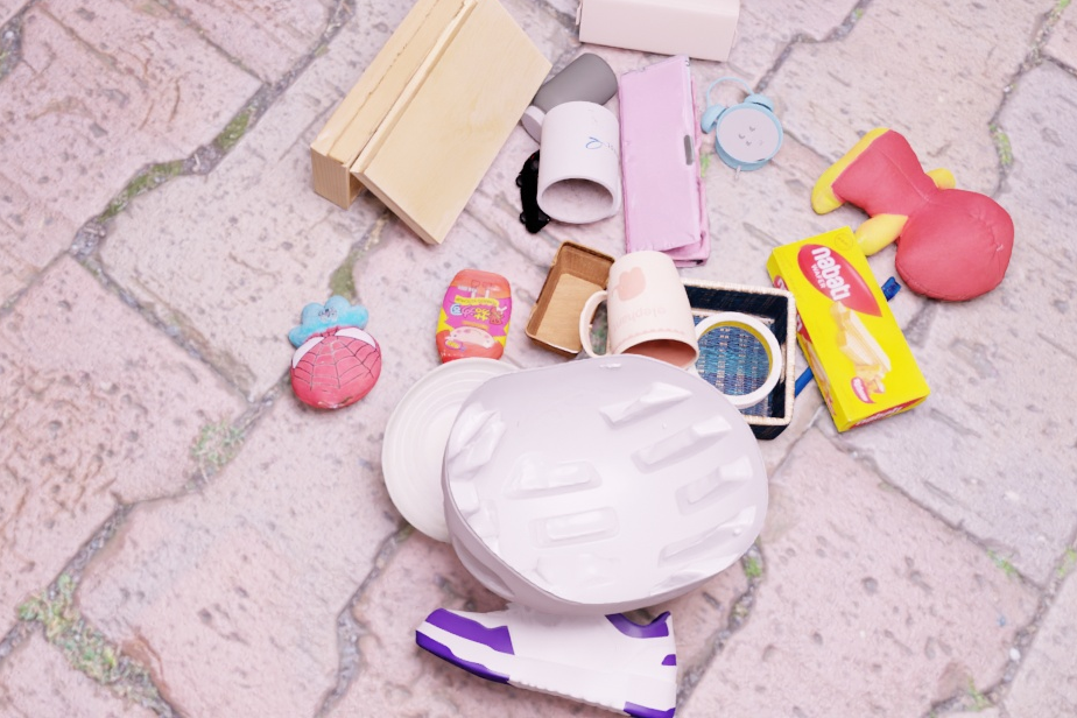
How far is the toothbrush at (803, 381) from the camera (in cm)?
112.8
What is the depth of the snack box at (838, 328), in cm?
110.1
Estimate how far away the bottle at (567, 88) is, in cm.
119.2
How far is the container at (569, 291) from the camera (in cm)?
110.4
